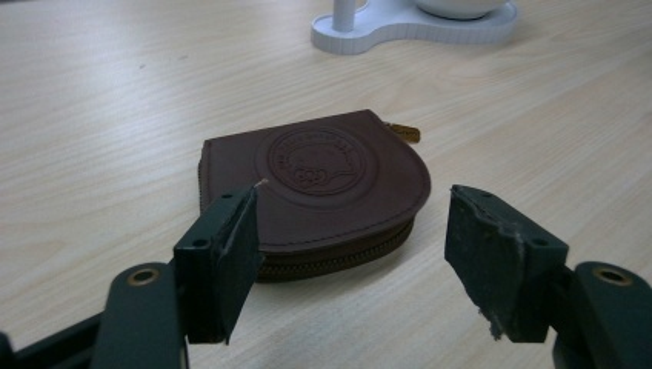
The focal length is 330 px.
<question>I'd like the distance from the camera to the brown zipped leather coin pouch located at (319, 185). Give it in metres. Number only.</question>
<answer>0.155</answer>
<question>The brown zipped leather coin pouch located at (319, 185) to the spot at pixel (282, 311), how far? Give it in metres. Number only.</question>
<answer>0.057</answer>
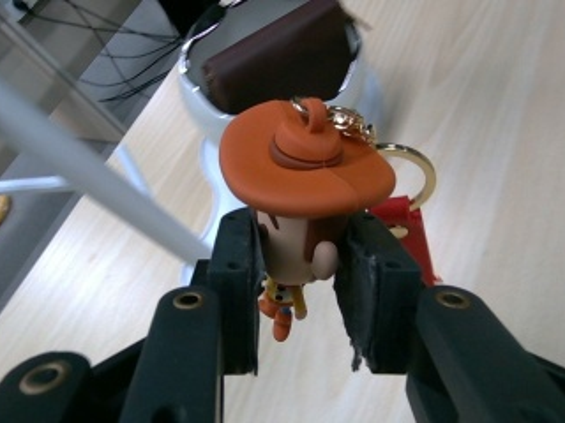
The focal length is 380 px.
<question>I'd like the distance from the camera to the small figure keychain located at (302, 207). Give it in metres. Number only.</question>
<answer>0.074</answer>
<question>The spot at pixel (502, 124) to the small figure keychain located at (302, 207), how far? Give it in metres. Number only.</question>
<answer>0.242</answer>
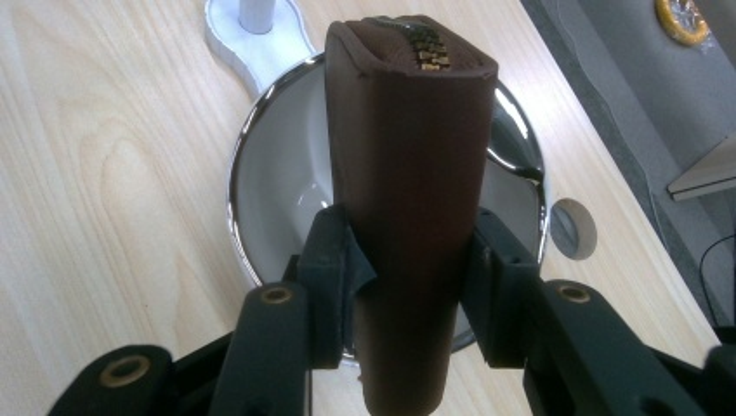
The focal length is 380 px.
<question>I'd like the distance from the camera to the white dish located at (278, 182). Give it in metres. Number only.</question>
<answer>0.163</answer>
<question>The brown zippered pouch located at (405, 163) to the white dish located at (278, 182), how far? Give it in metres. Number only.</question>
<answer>0.102</answer>
